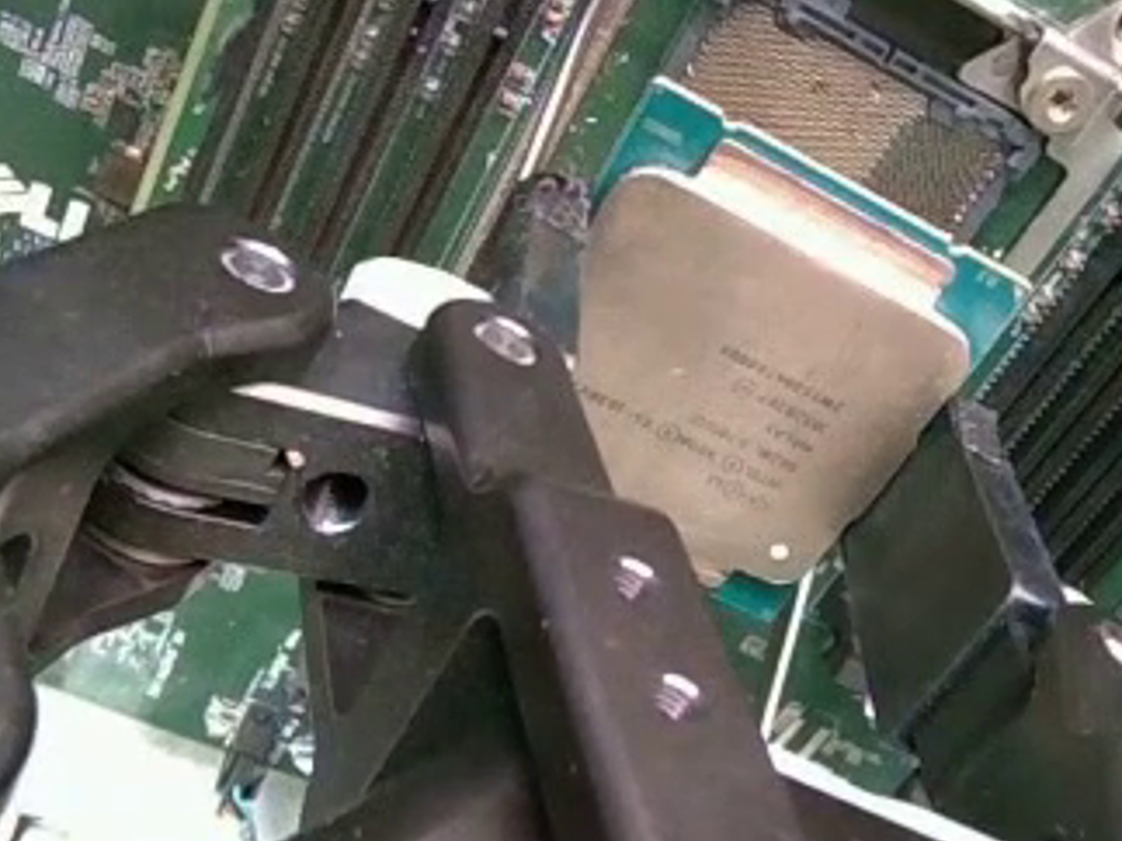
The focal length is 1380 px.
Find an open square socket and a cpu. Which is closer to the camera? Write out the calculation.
Open square socket: pixel (866, 74), depth ≈ 18.5 cm
Cpu: pixel (786, 394), depth ≈ 14.7 cm
Depths: 14.7 < 18.5
Closer: cpu
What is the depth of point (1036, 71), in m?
0.182
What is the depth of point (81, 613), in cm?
10.1
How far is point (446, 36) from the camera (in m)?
0.183
